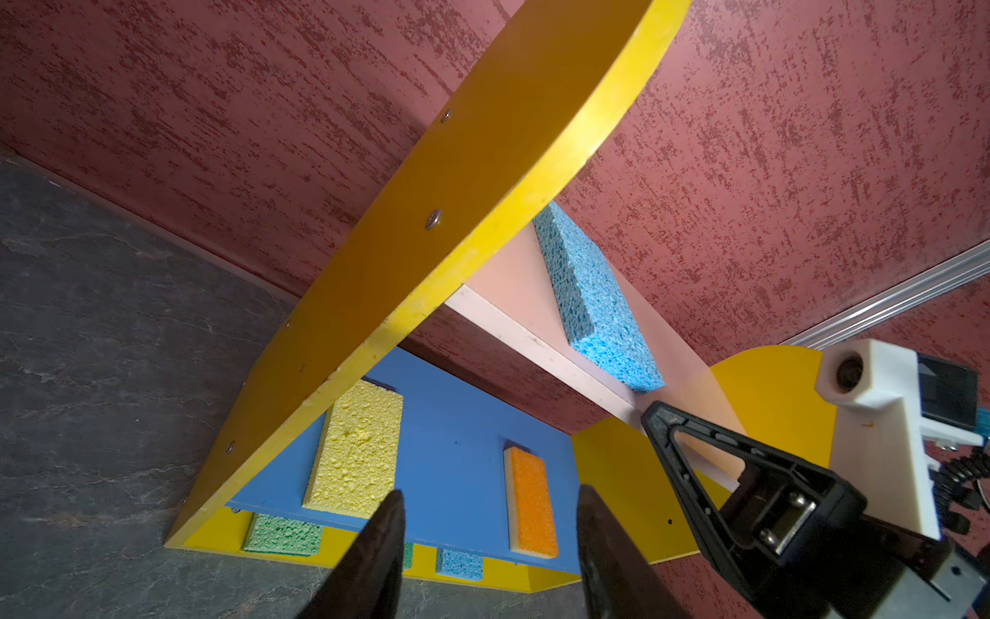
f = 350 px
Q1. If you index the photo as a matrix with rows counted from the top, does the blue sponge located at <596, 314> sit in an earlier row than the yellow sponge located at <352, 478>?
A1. yes

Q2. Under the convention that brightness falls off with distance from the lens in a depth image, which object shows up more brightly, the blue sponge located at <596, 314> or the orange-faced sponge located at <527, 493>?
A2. the blue sponge

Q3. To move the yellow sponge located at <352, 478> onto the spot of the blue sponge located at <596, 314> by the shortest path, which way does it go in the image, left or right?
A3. right

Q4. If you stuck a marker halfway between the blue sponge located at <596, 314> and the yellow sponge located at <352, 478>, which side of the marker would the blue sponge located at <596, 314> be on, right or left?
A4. right

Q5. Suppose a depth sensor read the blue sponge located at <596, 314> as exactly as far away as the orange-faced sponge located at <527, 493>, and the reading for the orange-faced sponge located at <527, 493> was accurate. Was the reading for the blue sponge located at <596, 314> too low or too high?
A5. too high

